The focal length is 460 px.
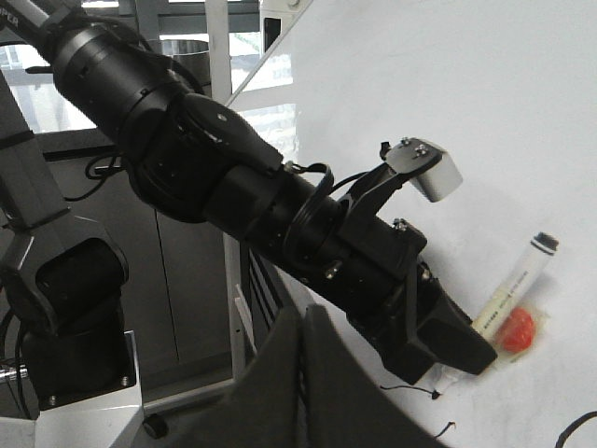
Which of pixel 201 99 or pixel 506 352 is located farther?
pixel 506 352

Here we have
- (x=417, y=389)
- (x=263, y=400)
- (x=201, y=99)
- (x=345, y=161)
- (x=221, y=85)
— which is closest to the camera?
(x=263, y=400)

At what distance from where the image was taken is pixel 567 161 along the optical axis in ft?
1.066

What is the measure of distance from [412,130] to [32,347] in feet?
1.320

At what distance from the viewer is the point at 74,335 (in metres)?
0.405

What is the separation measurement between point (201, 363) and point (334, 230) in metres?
1.165

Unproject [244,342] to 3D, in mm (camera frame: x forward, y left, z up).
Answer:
(1192, 149, -332)

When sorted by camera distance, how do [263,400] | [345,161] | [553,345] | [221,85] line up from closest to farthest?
[263,400] < [553,345] < [345,161] < [221,85]

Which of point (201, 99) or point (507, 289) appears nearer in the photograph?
point (201, 99)

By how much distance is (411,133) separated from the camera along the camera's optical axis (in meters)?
0.451

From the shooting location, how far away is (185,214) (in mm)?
263

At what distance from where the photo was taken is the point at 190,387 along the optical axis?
4.252 ft

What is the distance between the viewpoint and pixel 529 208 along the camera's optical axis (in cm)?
33.0

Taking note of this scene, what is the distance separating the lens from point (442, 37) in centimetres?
47.2

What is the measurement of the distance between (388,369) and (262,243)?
0.103 m

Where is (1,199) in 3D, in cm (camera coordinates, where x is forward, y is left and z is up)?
(37.2, 24.3, 1.2)

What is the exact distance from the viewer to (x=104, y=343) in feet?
1.386

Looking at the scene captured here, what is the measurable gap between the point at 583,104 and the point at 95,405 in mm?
474

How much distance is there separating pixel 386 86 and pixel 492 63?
0.424 ft

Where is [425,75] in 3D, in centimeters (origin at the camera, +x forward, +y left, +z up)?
(47.0, -12.7, 14.2)

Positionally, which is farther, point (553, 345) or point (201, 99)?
point (553, 345)

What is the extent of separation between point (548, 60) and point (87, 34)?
0.335 m

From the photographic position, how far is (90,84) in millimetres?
244
